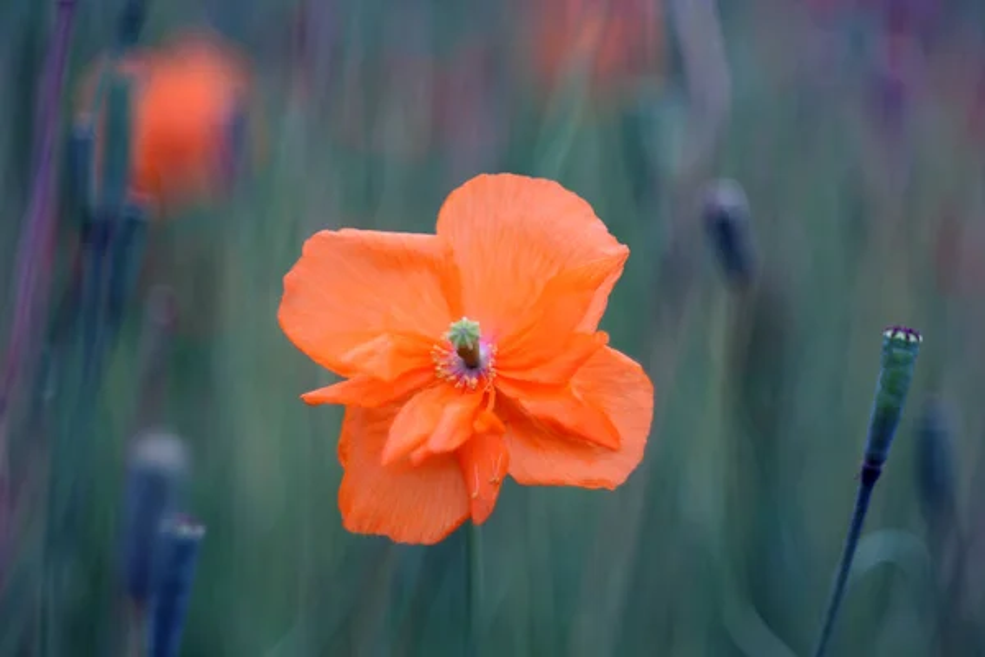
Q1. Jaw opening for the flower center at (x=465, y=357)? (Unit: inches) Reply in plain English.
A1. Measured across, the flower center at (x=465, y=357) comes to 0.4 inches.

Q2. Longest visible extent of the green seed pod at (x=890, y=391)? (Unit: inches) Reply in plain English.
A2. Measured end to end, the green seed pod at (x=890, y=391) is approximately 0.7 inches.

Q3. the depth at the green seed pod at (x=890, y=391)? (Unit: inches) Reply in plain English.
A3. Measured from the camera, the green seed pod at (x=890, y=391) is 8.9 inches away.

